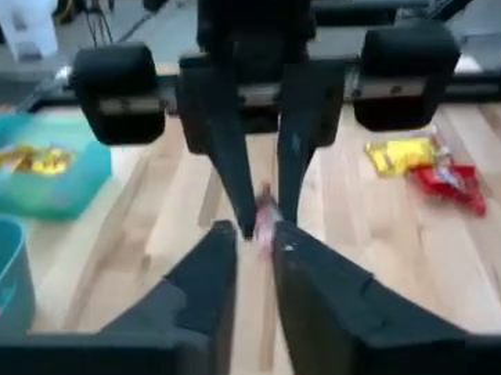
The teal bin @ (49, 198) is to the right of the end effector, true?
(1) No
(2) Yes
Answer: 1
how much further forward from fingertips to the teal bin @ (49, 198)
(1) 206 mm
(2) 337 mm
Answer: 2
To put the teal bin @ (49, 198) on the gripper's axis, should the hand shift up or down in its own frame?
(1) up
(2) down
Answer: 2
